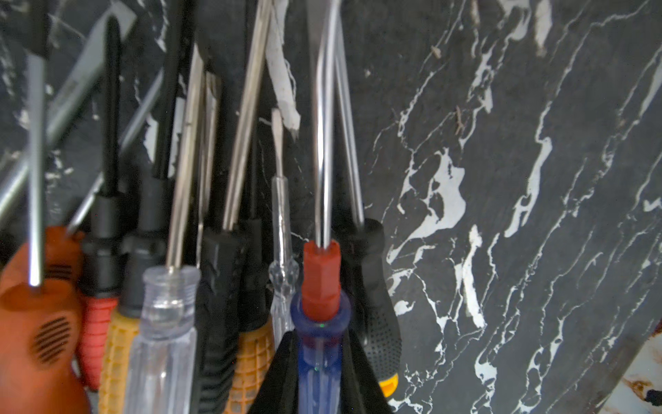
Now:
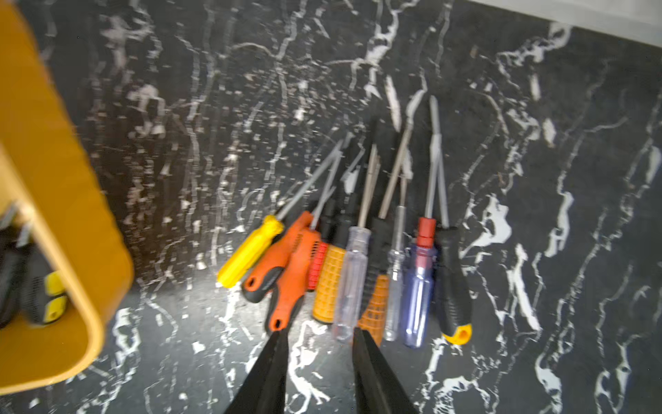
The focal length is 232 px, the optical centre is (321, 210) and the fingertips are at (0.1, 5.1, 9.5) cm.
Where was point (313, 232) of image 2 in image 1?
[32, 305]
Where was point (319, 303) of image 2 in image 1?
out of view
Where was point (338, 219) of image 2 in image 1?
[123, 246]
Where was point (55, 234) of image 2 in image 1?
out of view
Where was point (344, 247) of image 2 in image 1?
[138, 320]
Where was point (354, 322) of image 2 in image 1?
out of view
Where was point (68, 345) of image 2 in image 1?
out of view
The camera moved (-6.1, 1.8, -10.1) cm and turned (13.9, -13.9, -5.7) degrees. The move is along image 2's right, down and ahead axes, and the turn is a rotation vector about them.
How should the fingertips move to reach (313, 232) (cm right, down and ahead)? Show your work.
Same point in image 1: (32, 305)
Lens distortion: small
Without the rotation = (32, 305) rotated by (-13.9, 13.9, 5.7) degrees = (115, 322)
Parallax in x = 115 - 313 = -198 px
Pixels from centre = 115 - 321 = -206 px
Depth = (focal length * move right - pixels from centre * move ahead) / parallax = (232 * (-6.1) - (-206) * (-10.1)) / (-198) = (-1415.2 - 2080.6) / (-198) = -3495.8 / (-198) = 17.7 cm
Right of the camera = (x - centre x) * depth / focal length = (313 - 321) * 17.7 / 232 = -0.6 cm
Down from the camera = (y - centre y) * depth / focal length = (232 - 210) * 17.7 / 232 = 1.7 cm
Offset = (right, down, depth) - fingertips = (-0.6, 1.7, 17.7) - (0.1, 5.1, 9.5) = (-0.7, -3.4, 8.2) cm
Would the fingertips close on that exact spot? no
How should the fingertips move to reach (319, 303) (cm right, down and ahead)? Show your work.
Same point in image 1: out of view, so can't triangulate
Depth ≈ 17.7 cm
Right of the camera ≈ -0.2 cm
Down from the camera ≈ 6.6 cm
Offset = (right, down, depth) - fingertips = (-0.2, 6.6, 17.7) - (0.1, 5.1, 9.5) = (-0.3, 1.5, 8.2) cm
Would the fingertips close on that exact spot? no
